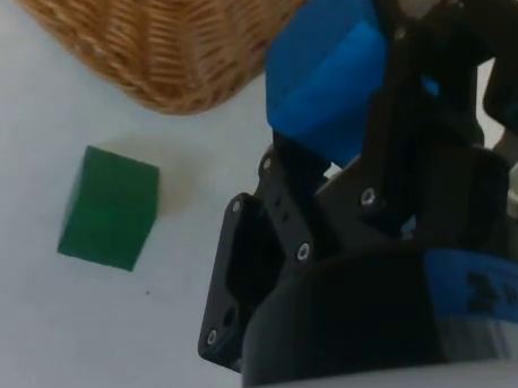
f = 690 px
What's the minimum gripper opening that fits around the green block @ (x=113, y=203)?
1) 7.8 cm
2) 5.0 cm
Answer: 2
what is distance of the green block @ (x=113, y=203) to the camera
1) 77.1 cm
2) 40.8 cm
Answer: 2
